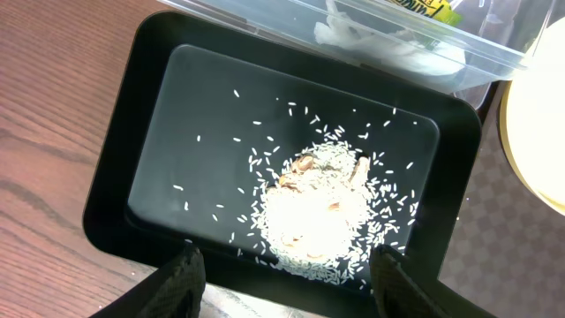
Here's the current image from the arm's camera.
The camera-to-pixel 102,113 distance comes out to 9.9 inches.
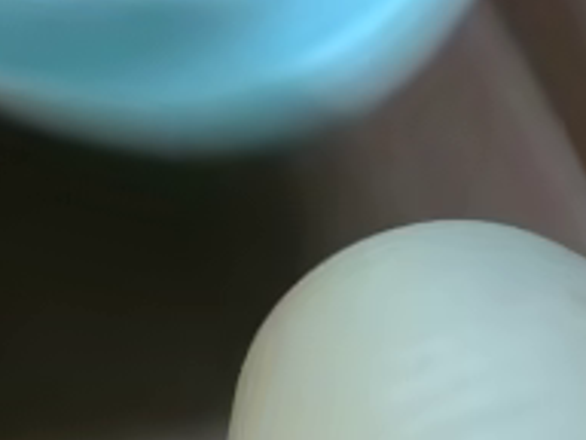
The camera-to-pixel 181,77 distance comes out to 7.3 inches.
